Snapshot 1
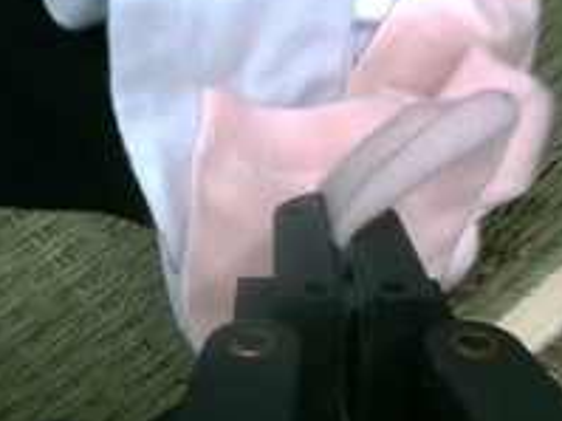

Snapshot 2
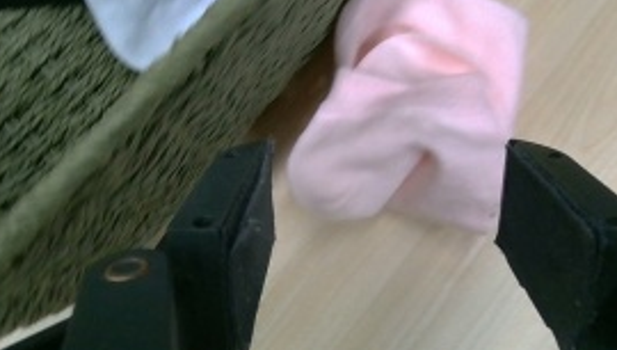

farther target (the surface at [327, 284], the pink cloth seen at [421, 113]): The surface at [327, 284].
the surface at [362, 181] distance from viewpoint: 21 cm.
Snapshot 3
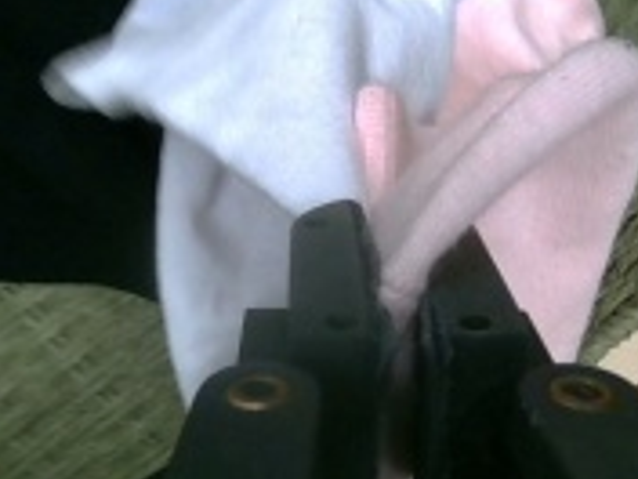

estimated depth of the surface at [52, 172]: 21 cm.
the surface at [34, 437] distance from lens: 24 cm.
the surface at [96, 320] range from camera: 24 cm.
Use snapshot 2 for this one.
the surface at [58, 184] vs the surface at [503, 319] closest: The surface at [58, 184].
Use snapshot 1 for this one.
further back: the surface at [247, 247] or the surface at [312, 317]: The surface at [247, 247].
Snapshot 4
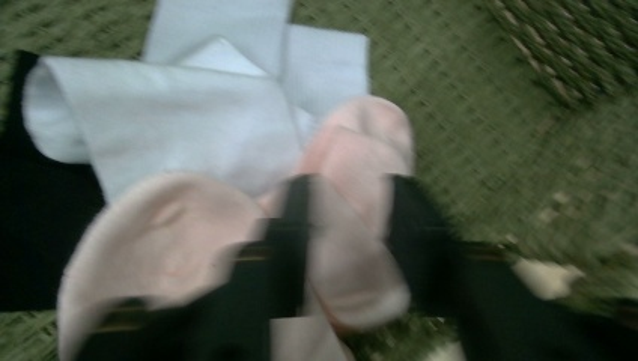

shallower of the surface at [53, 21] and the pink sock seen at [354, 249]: The pink sock seen at [354, 249].
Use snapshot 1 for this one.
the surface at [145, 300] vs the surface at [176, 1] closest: The surface at [176, 1].
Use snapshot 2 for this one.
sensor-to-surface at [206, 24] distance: 11 cm.
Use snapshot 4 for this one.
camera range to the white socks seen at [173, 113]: 12 cm.
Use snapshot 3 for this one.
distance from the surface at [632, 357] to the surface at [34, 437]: 20 cm.
